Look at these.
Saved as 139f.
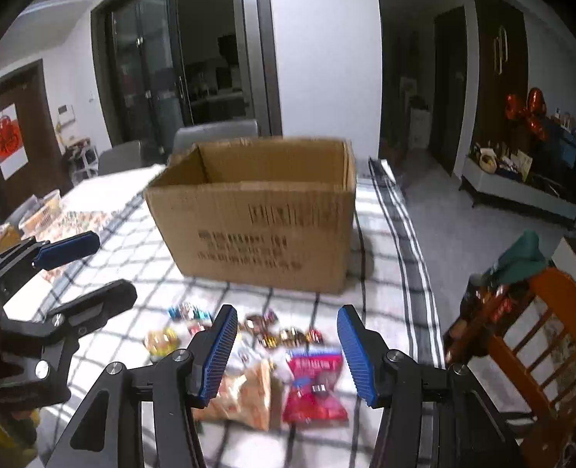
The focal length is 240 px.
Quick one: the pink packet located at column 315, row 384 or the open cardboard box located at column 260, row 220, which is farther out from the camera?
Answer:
open cardboard box
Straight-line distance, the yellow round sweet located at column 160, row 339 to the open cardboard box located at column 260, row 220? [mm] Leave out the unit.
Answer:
184
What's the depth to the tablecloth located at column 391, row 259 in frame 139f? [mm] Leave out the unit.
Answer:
329
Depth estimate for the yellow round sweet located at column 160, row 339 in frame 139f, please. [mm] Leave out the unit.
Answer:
231
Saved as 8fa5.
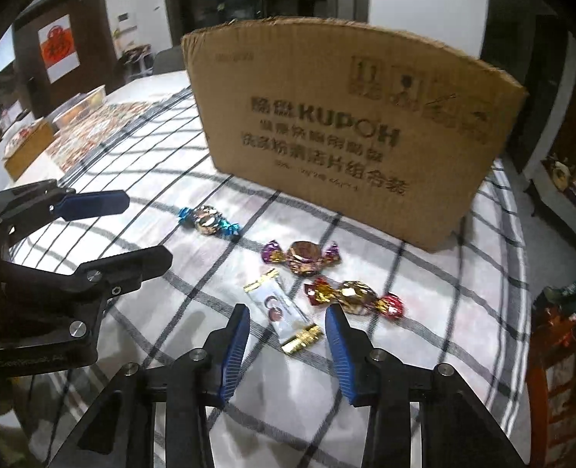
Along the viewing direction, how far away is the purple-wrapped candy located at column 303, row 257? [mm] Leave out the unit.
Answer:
160
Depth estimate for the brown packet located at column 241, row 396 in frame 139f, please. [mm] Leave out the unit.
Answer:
164
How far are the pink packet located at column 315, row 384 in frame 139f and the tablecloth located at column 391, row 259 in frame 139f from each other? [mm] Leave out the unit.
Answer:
221
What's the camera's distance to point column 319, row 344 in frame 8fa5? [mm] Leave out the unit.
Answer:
137
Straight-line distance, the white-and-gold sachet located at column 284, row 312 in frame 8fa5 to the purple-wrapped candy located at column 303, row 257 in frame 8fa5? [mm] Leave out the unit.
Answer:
39
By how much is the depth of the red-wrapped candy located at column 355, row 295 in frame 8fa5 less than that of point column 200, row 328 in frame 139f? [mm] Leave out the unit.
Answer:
107
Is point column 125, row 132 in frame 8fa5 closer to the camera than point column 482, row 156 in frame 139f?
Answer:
yes
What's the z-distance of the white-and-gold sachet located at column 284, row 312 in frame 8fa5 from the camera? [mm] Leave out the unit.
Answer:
142
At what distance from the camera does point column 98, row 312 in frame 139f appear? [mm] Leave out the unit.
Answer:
80
